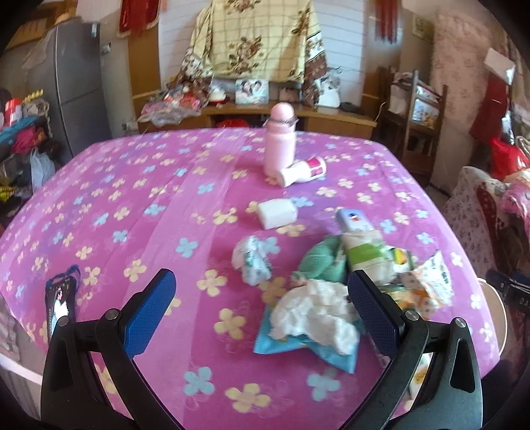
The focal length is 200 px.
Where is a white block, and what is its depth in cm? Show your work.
Pixel: (277, 213)
Edges: (259, 218), (296, 207)
Size in pixels = √((296 − 259)² + (218 − 207)²) = 39 px
True size ≈ 6.4 cm
Distance = focal length × true size ÷ size in pixels = 200 × 6.4 ÷ 39 = 32.8 cm
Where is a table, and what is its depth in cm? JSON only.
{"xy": [139, 205], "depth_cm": 38.4}
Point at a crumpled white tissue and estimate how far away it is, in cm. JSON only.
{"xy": [315, 319], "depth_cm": 18.1}
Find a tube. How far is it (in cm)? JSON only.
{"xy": [303, 172], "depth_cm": 42.4}
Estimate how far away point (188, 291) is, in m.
0.25
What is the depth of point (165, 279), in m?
0.10
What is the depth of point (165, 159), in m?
0.55
